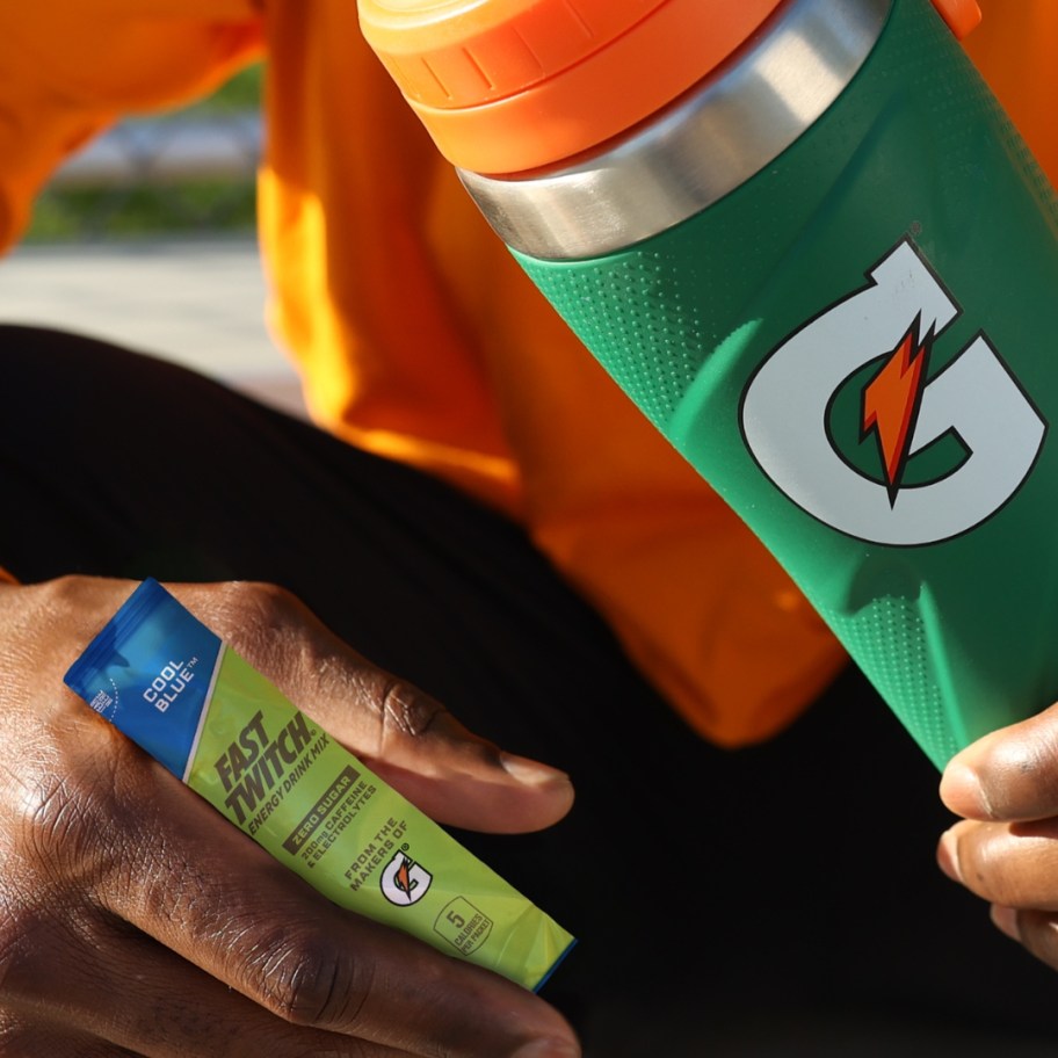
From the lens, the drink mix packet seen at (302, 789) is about 42 centimeters away.
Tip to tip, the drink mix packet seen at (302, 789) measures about 11 centimeters.
